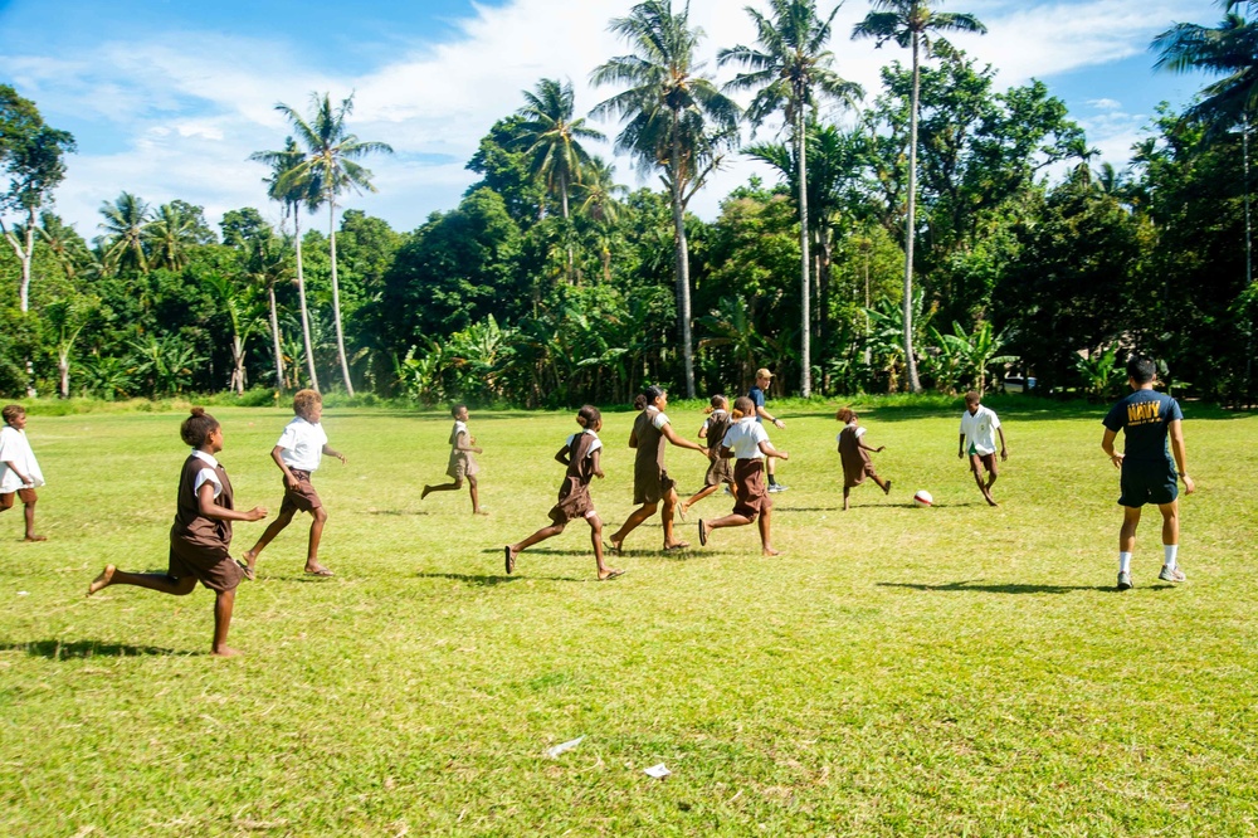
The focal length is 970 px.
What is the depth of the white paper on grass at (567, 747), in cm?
502.3
